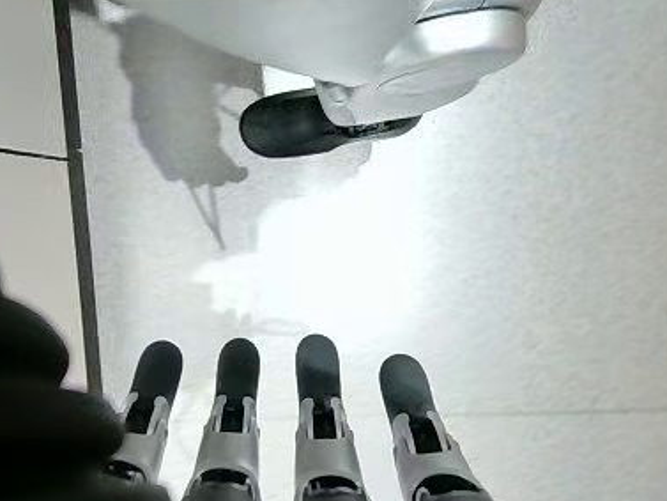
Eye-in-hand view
> Give the depth of the surface at <473, 257> relative to the camera. Give it in centimetres.
62.3 centimeters
> How far away from the viewer does the surface at <552, 39> sit, in centimetres?
60.8 centimeters
> Tell me the distance from the viewpoint to the surface at <565, 461>. Give it in centimetres.
65.7 centimeters
